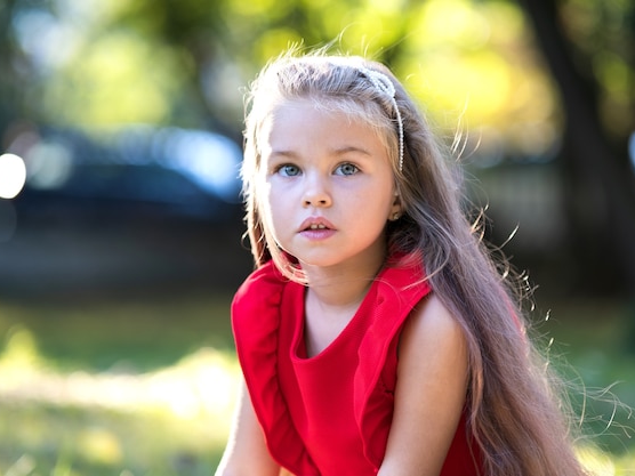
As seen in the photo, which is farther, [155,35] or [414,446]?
[155,35]

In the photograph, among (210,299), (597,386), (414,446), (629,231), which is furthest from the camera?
(210,299)

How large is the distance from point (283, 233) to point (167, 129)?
1861 cm

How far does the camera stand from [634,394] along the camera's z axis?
8.31 meters

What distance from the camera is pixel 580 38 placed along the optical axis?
59.1ft

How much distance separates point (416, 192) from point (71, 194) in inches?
627

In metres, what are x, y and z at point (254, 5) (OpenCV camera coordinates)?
(-0.71, -2.60, 20.94)

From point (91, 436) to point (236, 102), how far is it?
2409 centimetres

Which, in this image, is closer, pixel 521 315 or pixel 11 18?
pixel 521 315

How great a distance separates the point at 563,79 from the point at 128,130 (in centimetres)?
814

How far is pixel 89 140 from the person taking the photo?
20.8 metres

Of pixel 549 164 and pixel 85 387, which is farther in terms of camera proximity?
pixel 549 164

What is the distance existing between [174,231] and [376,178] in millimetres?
16610

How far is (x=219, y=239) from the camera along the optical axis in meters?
21.0

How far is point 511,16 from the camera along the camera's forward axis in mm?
21237

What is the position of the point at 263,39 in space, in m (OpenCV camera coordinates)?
(-0.62, -2.29, 21.60)

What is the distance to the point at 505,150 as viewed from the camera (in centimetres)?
2228

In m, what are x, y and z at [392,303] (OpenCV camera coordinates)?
(0.16, 0.14, 4.09)

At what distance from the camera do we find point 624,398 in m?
7.97

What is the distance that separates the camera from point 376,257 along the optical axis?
14.6 ft

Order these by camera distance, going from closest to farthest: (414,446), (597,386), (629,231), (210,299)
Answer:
(414,446) < (597,386) < (629,231) < (210,299)

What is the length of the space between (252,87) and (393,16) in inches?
623

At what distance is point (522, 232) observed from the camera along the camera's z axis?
2095cm
